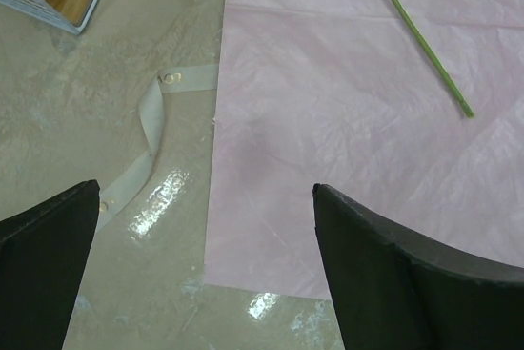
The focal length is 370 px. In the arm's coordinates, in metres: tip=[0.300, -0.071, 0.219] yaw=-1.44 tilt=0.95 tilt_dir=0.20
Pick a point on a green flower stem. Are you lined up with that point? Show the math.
Green flower stem: pixel (421, 40)
Going straight down, the gripper lands at: (234, 179)
Gap right in the picture ~ 0.179 m
Gap up in the picture ~ 0.131 m
Picture right, in the arm's axes = (cos(yaw), sin(yaw)) = (cos(-1.44), sin(-1.44)) = (0.130, -0.991)
Picture up, in the arm's axes = (-sin(yaw), cos(yaw)) = (0.991, 0.130)
Move = gap right * picture right + gap up * picture up = 0.179 * (0.130, -0.991) + 0.131 * (0.991, 0.130) = (0.153, -0.160) m
New position = tip + move = (0.300, -0.071) + (0.153, -0.160) = (0.453, -0.231) m
Length of the move = sqrt(0.153**2 + (-0.160)**2) = 0.221 m
Lined up (within 0.02 m)? 0.221 >= 0.02, so no
